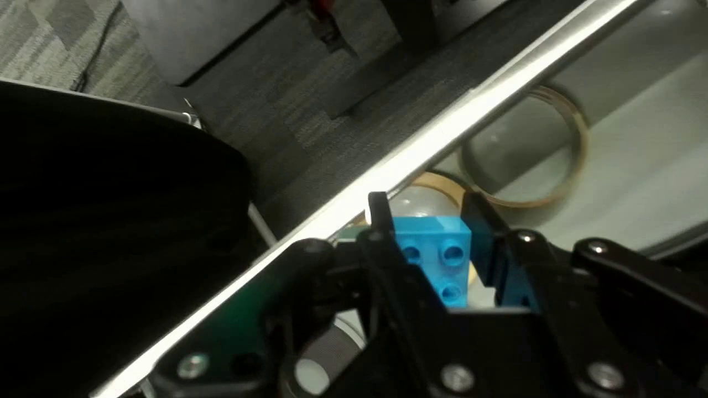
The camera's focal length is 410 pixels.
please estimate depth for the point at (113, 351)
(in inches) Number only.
26.3
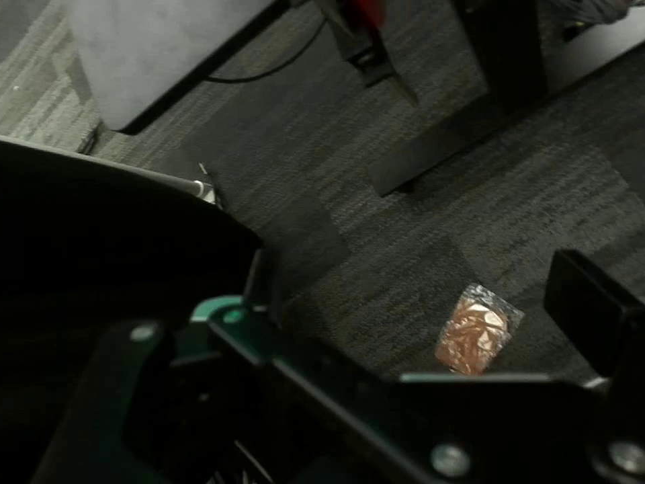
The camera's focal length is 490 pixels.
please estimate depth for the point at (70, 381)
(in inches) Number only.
25.4
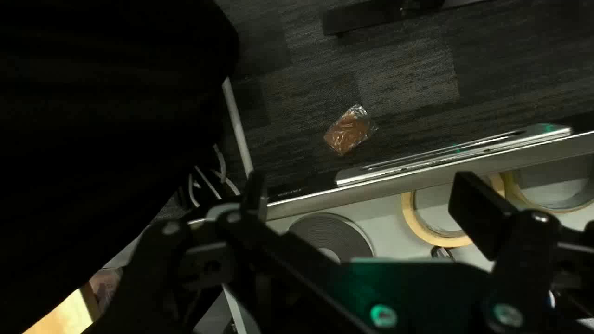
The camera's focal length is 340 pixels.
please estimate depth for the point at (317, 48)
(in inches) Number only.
48.6
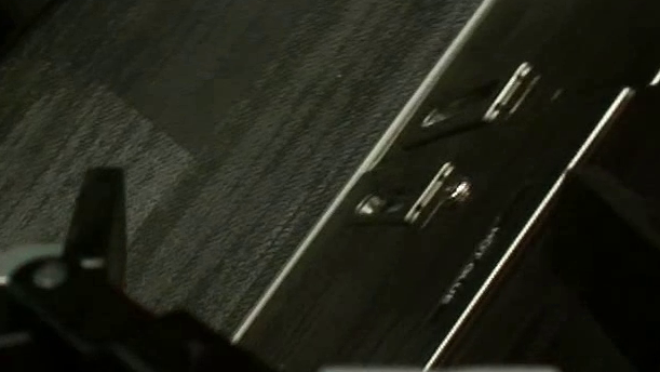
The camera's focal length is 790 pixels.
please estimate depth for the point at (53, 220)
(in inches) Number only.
42.1
